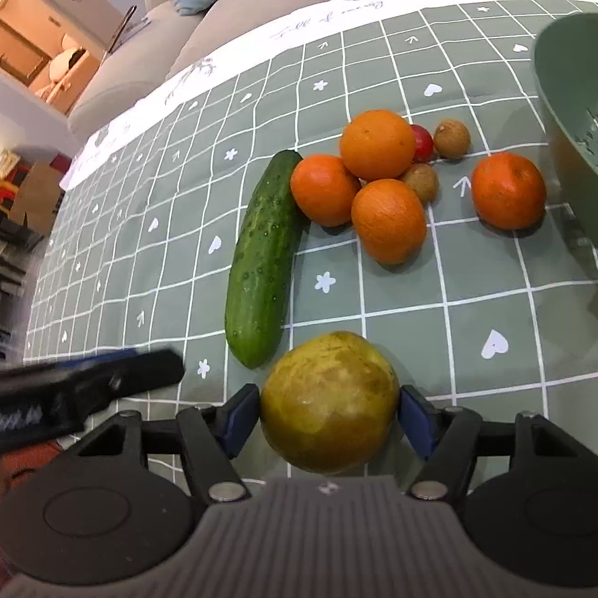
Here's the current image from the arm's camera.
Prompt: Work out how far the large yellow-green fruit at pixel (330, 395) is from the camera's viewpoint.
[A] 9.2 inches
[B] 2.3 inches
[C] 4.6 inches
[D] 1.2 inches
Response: [C]

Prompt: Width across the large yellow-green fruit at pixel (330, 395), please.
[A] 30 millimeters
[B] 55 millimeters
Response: [B]

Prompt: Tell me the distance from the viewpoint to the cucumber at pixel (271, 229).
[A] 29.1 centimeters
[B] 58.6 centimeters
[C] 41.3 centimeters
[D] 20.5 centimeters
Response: [D]

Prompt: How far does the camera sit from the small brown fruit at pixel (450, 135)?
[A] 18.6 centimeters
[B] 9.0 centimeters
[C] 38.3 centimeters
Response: [A]

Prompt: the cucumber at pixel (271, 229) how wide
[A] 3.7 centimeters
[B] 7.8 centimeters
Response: [A]

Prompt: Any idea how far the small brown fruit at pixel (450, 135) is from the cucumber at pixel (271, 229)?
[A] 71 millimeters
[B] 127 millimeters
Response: [B]

